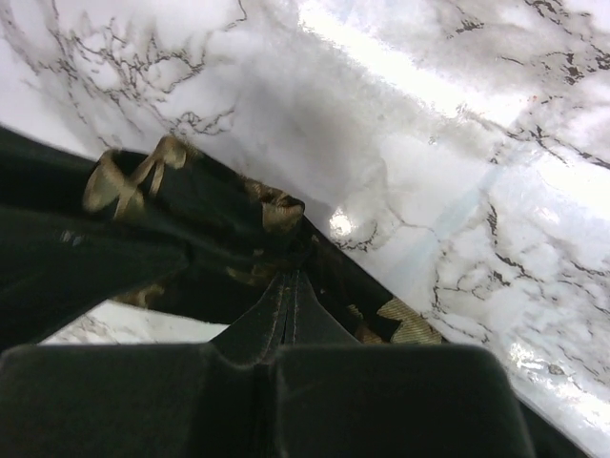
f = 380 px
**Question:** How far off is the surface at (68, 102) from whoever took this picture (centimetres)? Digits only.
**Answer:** 19.1

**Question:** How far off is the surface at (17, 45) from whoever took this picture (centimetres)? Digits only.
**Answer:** 19.6

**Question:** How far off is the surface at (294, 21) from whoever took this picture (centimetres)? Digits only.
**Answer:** 14.0

